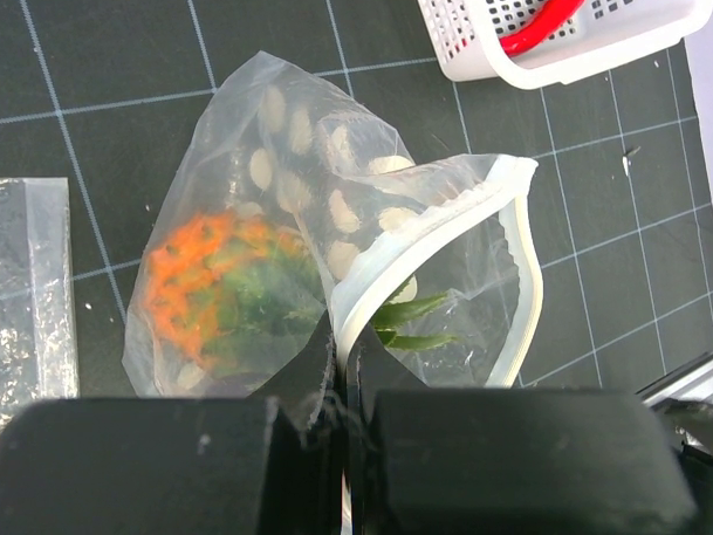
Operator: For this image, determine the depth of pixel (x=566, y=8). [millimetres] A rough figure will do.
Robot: about 422 mm
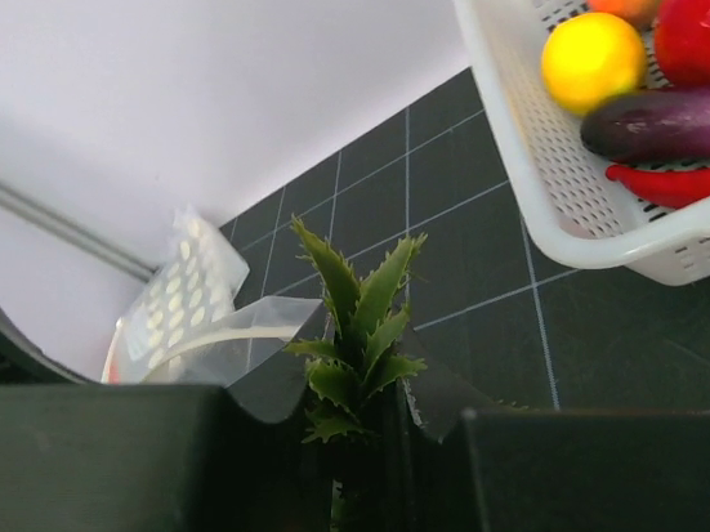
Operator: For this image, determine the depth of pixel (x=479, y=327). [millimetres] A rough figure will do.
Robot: about 359 mm
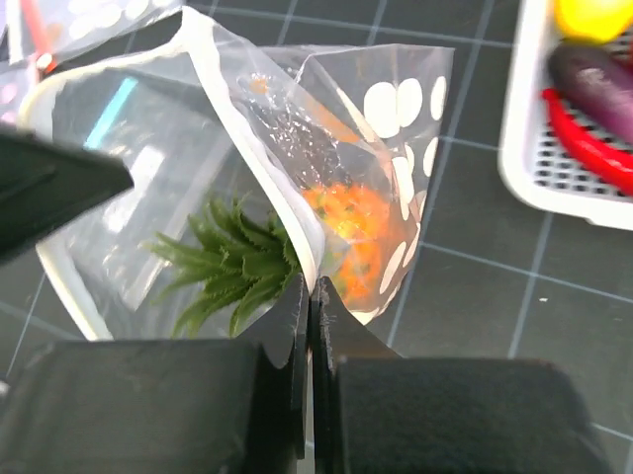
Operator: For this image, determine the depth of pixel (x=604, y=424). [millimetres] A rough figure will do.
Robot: about 317 mm
